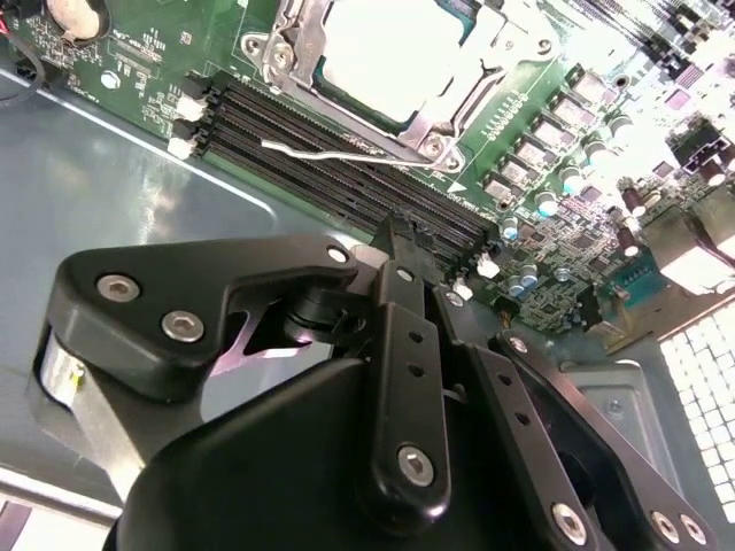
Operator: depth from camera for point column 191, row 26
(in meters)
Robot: 0.176 m
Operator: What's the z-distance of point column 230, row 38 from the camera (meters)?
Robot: 0.177 m
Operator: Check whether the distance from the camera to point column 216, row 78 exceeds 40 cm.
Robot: No
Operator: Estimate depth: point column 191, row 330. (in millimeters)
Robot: 71 mm
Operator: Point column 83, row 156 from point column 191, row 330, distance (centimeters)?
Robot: 16.0 cm
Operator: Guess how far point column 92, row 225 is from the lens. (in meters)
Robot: 0.171 m
